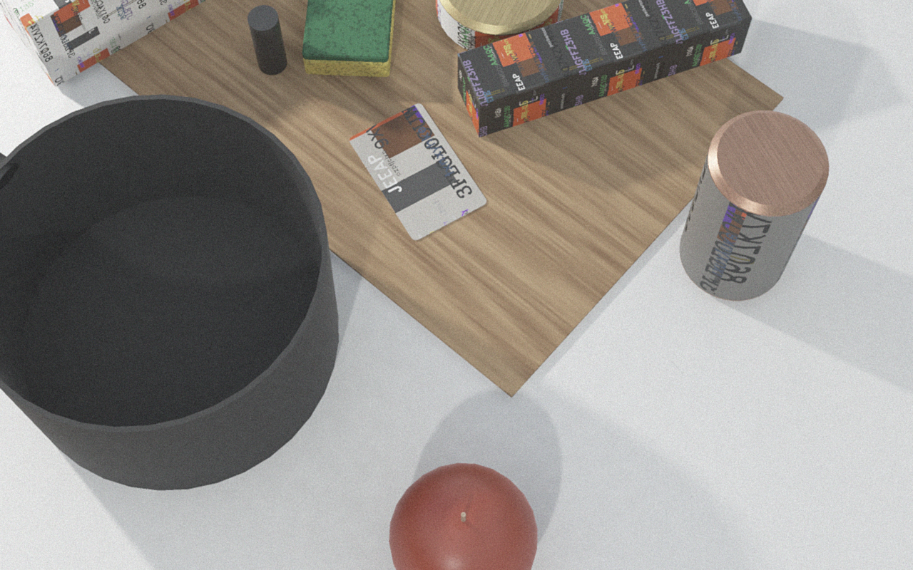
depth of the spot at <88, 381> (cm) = 85
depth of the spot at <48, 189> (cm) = 83
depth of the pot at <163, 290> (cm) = 87
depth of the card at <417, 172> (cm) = 91
